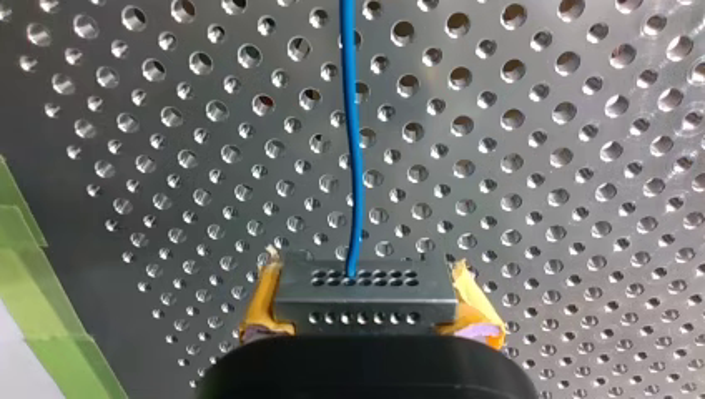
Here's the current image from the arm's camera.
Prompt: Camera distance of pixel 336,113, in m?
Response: approximately 0.208 m

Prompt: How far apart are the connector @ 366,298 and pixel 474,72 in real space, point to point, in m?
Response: approximately 0.119 m

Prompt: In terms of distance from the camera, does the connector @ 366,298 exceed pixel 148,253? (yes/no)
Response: no

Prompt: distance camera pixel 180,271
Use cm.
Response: approximately 26.1 cm

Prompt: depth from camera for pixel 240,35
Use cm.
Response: approximately 19.2 cm

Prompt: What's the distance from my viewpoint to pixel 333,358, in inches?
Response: approximately 3.1 in

